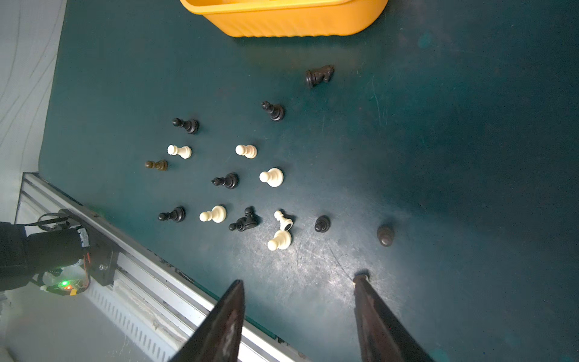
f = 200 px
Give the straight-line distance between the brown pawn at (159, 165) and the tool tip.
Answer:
Close to 31.5 cm.
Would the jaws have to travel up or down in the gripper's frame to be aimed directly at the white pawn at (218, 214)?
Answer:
Go down.
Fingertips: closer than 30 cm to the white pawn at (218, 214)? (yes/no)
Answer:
Yes
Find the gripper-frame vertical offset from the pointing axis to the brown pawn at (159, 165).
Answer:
It's 3.7 cm down in the gripper's frame.
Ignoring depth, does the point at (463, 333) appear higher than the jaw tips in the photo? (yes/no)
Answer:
No.
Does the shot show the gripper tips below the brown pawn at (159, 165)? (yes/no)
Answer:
Yes.
